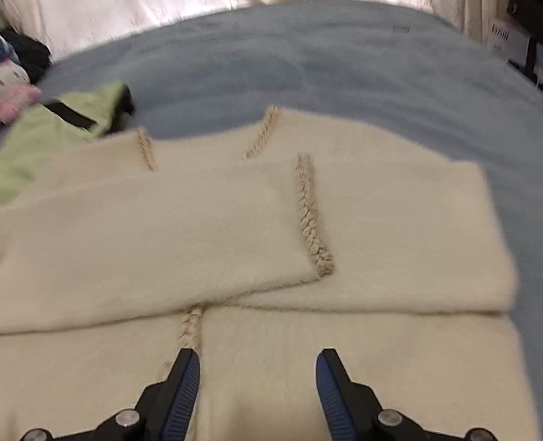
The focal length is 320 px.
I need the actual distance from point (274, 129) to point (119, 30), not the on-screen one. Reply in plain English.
That's roughly 42 inches.
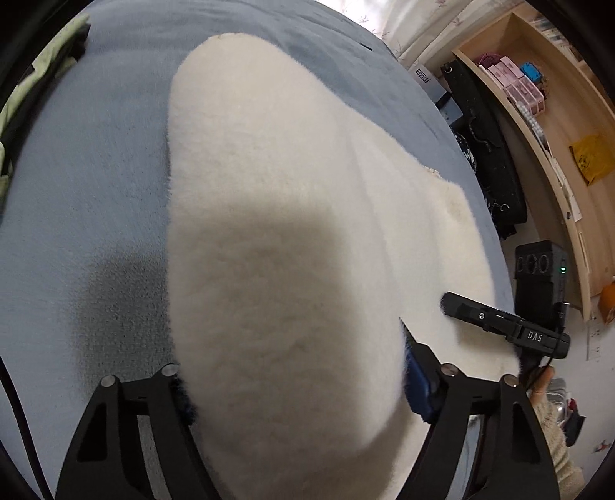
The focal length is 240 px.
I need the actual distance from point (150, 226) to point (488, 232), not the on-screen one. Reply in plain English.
That's roughly 25 inches.
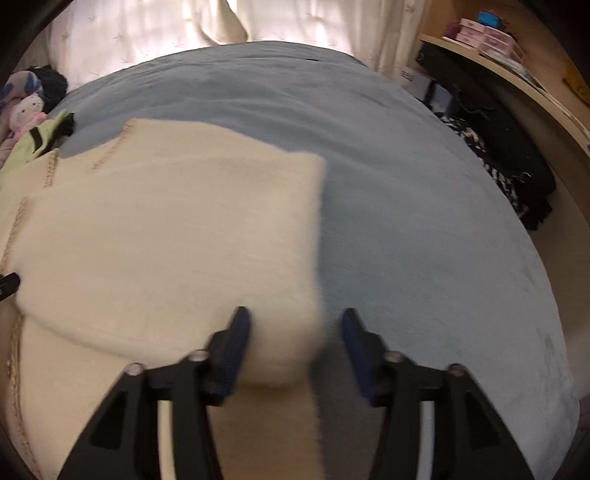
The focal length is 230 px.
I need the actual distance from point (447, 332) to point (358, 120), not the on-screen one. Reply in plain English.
That's roughly 11 inches.
